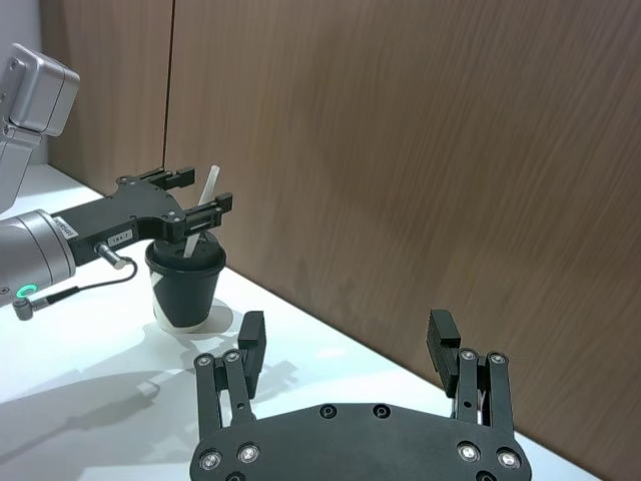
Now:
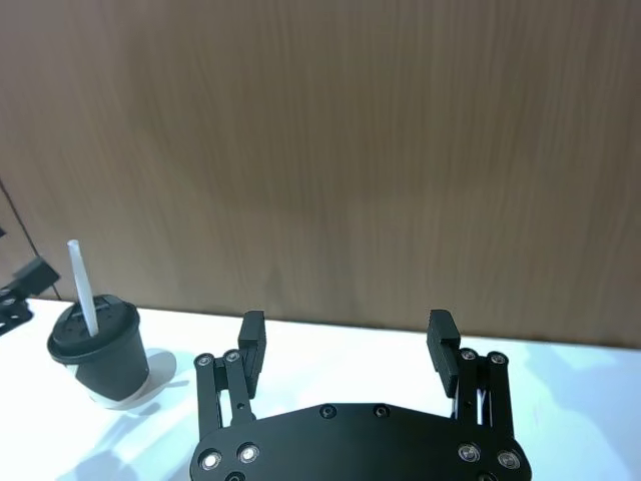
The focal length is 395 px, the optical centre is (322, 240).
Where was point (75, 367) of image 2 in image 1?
[159, 277]
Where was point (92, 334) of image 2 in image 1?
[185, 256]
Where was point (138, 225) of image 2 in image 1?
[255, 189]
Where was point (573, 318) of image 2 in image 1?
out of view
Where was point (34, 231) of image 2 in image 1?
[169, 161]
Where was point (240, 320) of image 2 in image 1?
[301, 312]
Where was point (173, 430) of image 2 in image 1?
hidden
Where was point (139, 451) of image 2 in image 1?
[173, 377]
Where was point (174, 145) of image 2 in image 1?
[321, 131]
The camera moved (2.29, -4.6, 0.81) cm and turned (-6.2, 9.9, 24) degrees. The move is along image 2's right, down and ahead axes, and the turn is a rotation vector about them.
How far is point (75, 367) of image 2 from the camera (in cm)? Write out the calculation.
In image 1: (159, 277)
Lens distortion: small
Corrected for the turn = (159, 277) rotated by (6.2, -9.9, -24) degrees = (101, 319)
Disparity in y = 319 - 367 = -48 px
Pixels from centre = 319 - 240 = 79 px
Depth = (focal length × move down - pixels from centre × move ahead) / disparity = (395 × (-4.6) - 79 × 0.81) / (-48) = (-1817 - 63.99) / (-48) = -1880.99 / (-48) = 39.2 cm
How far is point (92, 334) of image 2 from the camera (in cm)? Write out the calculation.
In image 1: (185, 256)
Lens distortion: small
Corrected for the turn = (185, 256) rotated by (6.2, -9.9, -24) degrees = (117, 287)
Disparity in y = 287 - 334 = -47 px
Pixels from centre = 287 - 240 = 47 px
Depth = (focal length × move down - pixels from centre × move ahead) / disparity = (395 × (-4.6) - 47 × 0.81) / (-47) = (-1817 - 38.07) / (-47) = -1855.07 / (-47) = 39.5 cm
